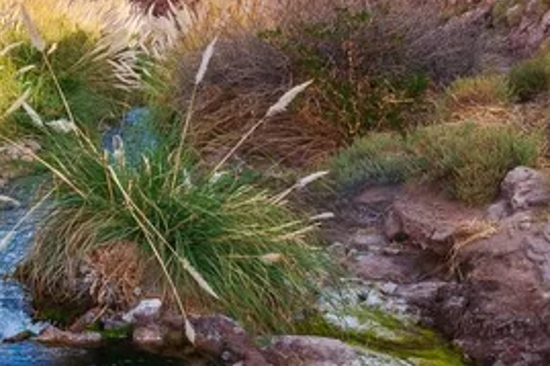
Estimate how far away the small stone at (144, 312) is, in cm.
396.7
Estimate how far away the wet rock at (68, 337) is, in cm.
386.9
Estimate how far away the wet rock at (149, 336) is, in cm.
386.1
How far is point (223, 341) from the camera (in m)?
3.750
